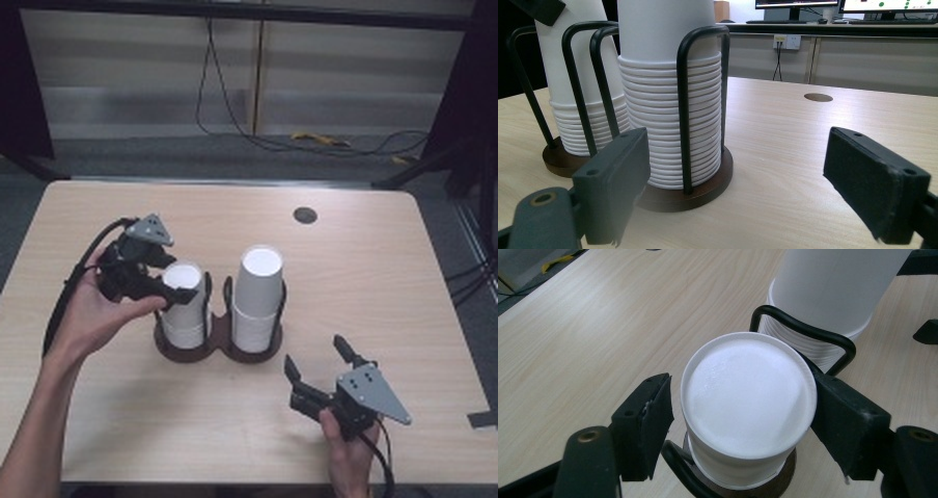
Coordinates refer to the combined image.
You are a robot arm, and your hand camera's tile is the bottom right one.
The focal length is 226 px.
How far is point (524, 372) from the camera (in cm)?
27.3
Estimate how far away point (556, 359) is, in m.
0.279
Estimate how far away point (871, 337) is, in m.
0.278
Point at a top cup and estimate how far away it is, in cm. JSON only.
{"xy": [749, 409], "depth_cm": 7.8}
